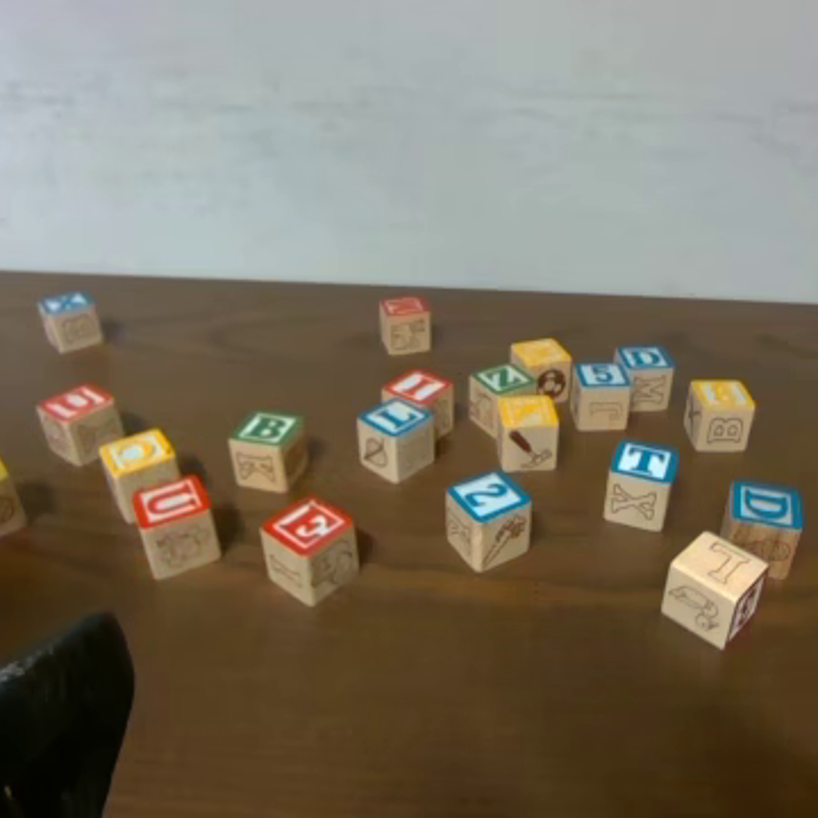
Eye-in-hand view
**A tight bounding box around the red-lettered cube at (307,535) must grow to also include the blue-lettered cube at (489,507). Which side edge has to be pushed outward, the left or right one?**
right

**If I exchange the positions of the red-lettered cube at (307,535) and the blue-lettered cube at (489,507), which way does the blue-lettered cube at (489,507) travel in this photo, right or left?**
left

